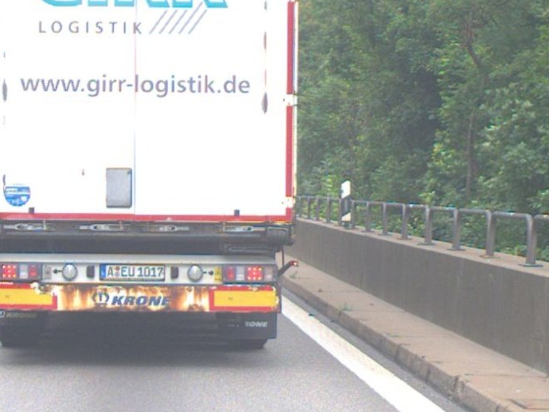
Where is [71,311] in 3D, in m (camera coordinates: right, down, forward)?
(-1.55, 0.80, 21.60)

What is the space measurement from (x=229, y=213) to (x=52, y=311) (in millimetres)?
1550

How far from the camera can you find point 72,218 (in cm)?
2141

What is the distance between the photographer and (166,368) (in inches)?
868

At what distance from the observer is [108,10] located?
21.5 m

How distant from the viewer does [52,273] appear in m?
21.7

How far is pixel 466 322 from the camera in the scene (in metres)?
26.4

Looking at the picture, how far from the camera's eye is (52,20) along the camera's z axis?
70.4 ft

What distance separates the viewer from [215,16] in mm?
21505

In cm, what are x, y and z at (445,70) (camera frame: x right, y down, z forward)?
(461, -365, 7688)

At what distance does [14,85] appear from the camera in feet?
70.4

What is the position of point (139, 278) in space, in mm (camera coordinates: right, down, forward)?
(-1041, 560, 21796)

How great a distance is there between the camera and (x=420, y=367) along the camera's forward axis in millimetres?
22802
